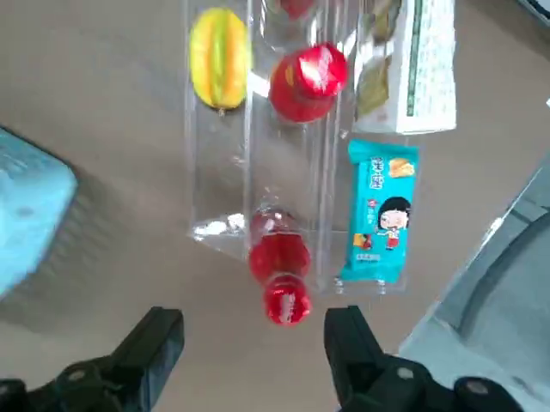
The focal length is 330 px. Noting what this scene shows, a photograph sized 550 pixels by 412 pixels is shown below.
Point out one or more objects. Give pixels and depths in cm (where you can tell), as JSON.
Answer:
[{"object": "red bottle", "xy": [283, 257], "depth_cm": 23.7}, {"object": "clear rack", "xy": [216, 159]}]

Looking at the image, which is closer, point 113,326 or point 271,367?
point 113,326

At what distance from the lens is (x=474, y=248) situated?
0.49m

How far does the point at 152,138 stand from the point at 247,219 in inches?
6.40

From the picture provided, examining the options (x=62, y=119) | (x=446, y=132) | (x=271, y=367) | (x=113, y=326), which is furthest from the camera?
(x=271, y=367)

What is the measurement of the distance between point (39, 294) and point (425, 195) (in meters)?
0.56

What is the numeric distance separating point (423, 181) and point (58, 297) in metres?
0.54

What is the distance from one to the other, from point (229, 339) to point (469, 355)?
2.611 ft

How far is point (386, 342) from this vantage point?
0.52m

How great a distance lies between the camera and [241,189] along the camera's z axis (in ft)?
1.47

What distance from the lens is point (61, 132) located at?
0.42m

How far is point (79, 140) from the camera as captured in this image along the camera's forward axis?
42.2 cm

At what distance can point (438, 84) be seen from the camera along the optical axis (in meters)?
0.19

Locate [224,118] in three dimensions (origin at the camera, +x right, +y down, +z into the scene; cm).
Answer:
(-6.8, -11.7, 42.7)

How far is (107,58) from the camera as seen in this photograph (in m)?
0.40

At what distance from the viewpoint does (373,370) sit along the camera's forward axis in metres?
0.10

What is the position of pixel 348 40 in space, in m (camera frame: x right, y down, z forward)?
(0.087, -0.208, 0.405)

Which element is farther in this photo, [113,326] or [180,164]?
[113,326]
